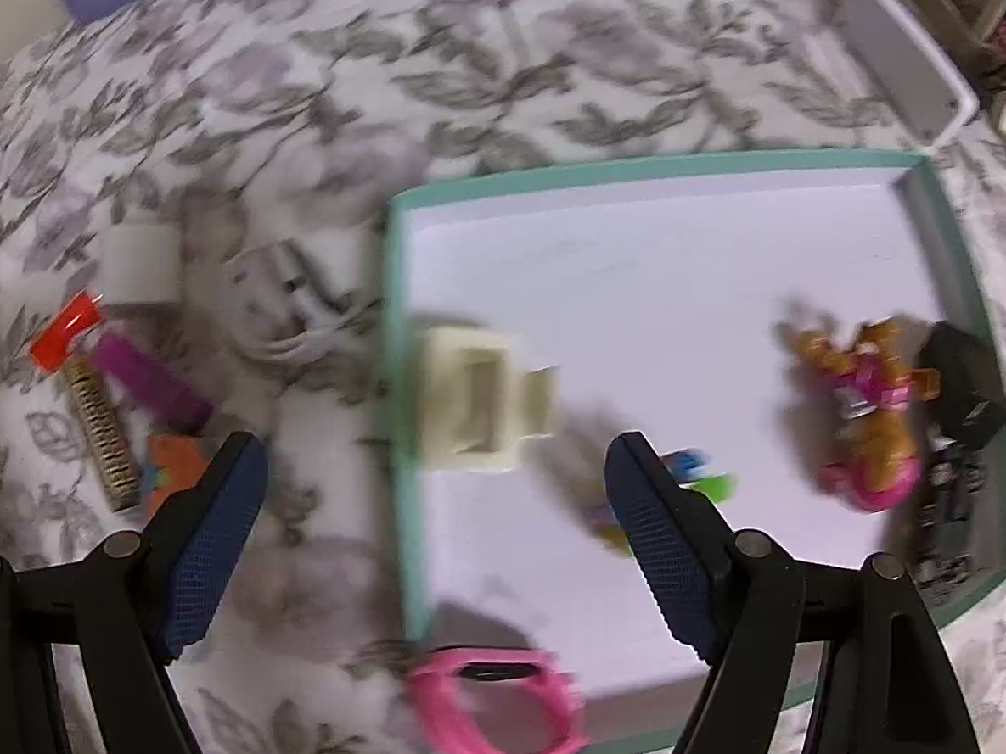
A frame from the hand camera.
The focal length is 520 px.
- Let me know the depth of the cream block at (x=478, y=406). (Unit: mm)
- The depth is 178 mm.
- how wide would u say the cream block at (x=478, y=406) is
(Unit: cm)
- About 4.6 cm.
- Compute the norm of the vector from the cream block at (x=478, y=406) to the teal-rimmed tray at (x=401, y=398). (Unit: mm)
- Somewhere around 27 mm.
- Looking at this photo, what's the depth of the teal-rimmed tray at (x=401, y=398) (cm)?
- Maybe 18.0 cm.
